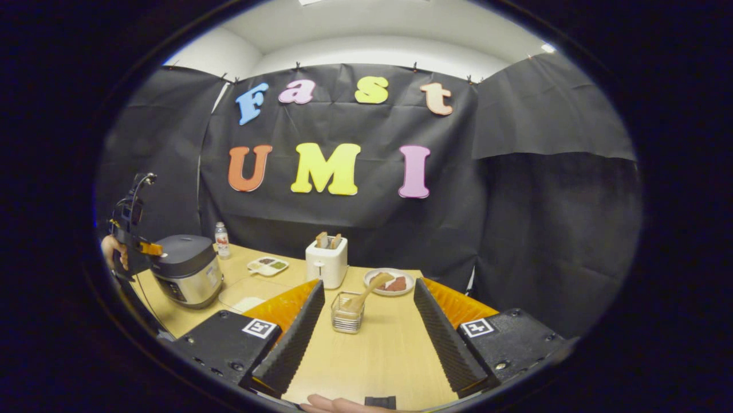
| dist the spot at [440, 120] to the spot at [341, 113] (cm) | 58.8 |
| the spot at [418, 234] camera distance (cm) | 97.4 |
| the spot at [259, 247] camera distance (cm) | 96.1 |
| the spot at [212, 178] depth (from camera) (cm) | 87.5 |
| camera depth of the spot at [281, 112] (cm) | 90.1 |
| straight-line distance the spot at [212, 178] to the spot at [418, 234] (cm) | 136.7 |
